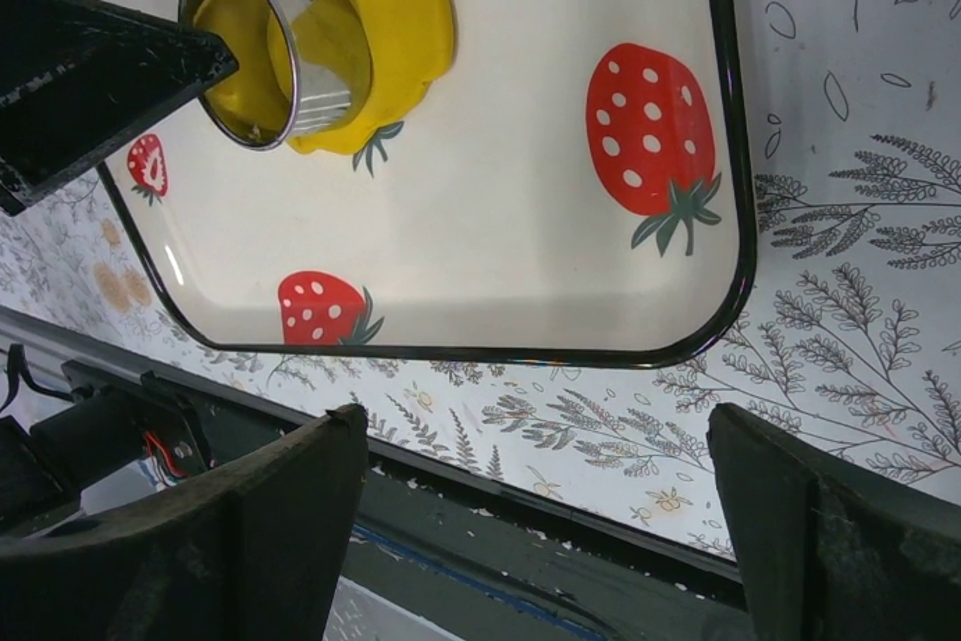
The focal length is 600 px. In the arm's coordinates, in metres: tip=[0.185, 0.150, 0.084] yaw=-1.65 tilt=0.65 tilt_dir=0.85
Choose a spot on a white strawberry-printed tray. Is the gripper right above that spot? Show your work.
White strawberry-printed tray: at (533, 216)
Spot straight below the gripper: (658, 297)
Offset right in the picture ~ -0.050 m
Offset up in the picture ~ 0.022 m
Picture right, in the arm's axes = (cos(yaw), sin(yaw)) = (cos(-1.65), sin(-1.65)) = (-0.079, -0.997)
Picture up, in the arm's axes = (-sin(yaw), cos(yaw)) = (0.997, -0.079)
Move = offset right * picture right + offset up * picture up = -0.050 * (-0.079, -0.997) + 0.022 * (0.997, -0.079) = (0.026, 0.048) m
New position = tip + move = (0.185, 0.150) + (0.026, 0.048) = (0.211, 0.198) m
Length of the move = sqrt(0.026**2 + 0.048**2) = 0.055 m
Lined up (within 0.02 m)? 0.055 >= 0.02, so no
